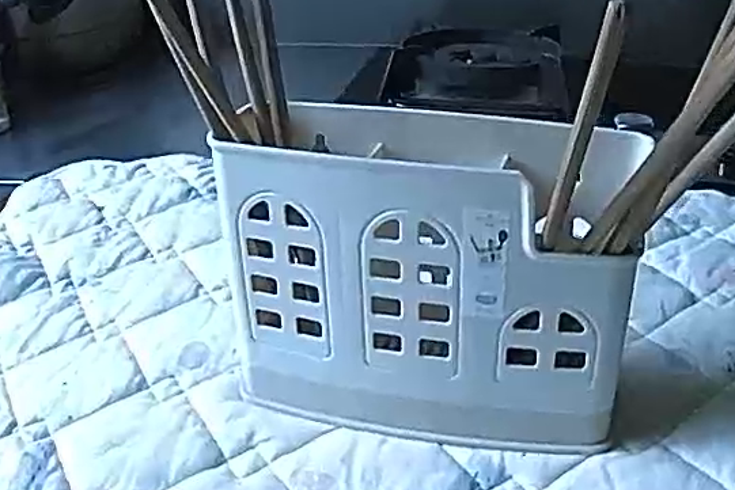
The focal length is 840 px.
Can I get the width of the white slotted utensil caddy?
Answer: 18.4 cm
What's the depth of the white slotted utensil caddy in this frame?
Answer: 36.9 cm
